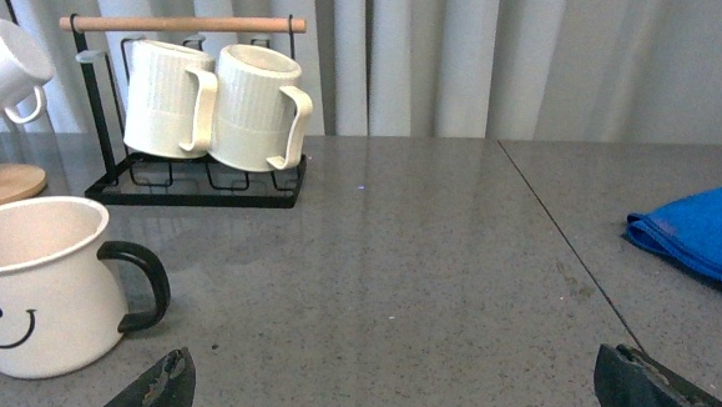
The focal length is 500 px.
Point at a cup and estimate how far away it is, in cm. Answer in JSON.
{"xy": [35, 286], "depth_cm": 27.1}
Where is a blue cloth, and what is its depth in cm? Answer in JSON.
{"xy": [695, 231], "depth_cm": 42.8}
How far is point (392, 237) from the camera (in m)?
0.473
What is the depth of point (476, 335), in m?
0.348
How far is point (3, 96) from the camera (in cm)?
49.2
